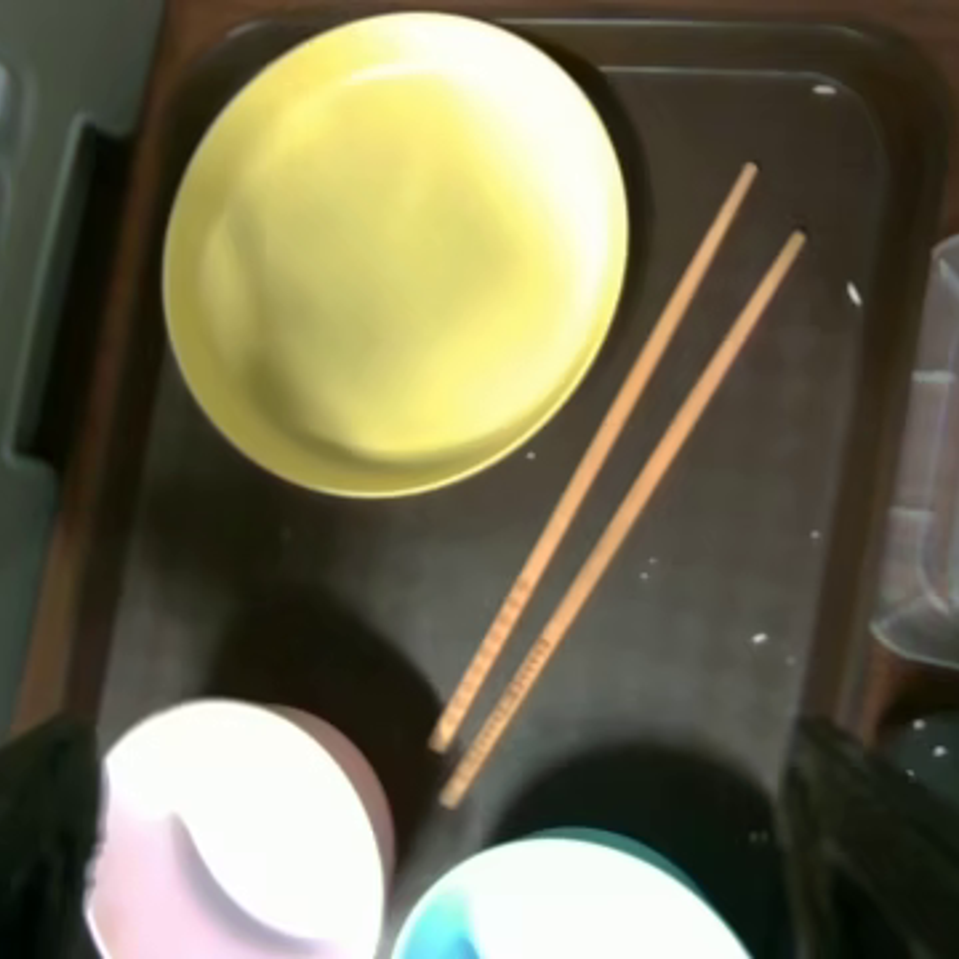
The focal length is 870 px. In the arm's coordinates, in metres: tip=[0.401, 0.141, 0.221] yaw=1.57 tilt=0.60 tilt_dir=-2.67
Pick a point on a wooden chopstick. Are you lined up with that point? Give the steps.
Wooden chopstick: pixel (723, 358)
Spot straight below the gripper: (619, 633)
Error right in the picture ≈ 0.037 m
Error up in the picture ≈ 0.097 m
Picture right, in the arm's axes = (cos(yaw), sin(yaw)) = (cos(1.57), sin(1.57)) = (0.001, 1.000)
Picture up, in the arm's axes = (-sin(yaw), cos(yaw)) = (-1.000, 0.001)
Move = error right × picture right + error up × picture up = 0.037 × (0.001, 1.000) + 0.097 × (-1.000, 0.001) = (-0.097, 0.037) m
New position = tip + move = (0.401, 0.141) + (-0.097, 0.037) = (0.304, 0.178) m
Distance to move = √((-0.097)² + 0.037²) = 0.104 m
Lined up (within 0.02 m)? 0.104 ≥ 0.02, so no
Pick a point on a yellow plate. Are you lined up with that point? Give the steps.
Yellow plate: pixel (398, 235)
Spot straight below the gripper: (619, 633)
Error right in the picture ≈ -0.084 m
Error up in the picture ≈ 0.154 m
Picture right, in the arm's axes = (cos(yaw), sin(yaw)) = (cos(1.57), sin(1.57)) = (0.001, 1.000)
Picture up, in the arm's axes = (-sin(yaw), cos(yaw)) = (-1.000, 0.001)
Move = error right × picture right + error up × picture up = -0.084 × (0.001, 1.000) + 0.154 × (-1.000, 0.001) = (-0.154, -0.084) m
New position = tip + move = (0.401, 0.141) + (-0.154, -0.084) = (0.247, 0.057) m
Distance to move = √((-0.154)² + (-0.084)²) = 0.175 m
Lined up (within 0.02 m)? 0.175 ≥ 0.02, so no
